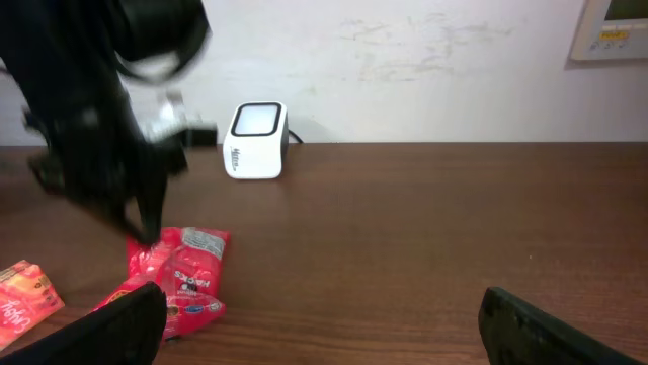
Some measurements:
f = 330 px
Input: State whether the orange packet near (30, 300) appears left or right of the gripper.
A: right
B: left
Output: B: left
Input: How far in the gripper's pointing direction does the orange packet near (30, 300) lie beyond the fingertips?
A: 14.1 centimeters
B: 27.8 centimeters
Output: A: 14.1 centimeters
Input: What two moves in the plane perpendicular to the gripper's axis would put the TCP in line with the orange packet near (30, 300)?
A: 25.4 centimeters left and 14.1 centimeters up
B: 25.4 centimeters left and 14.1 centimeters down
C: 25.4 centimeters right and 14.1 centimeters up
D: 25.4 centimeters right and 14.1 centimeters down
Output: B: 25.4 centimeters left and 14.1 centimeters down
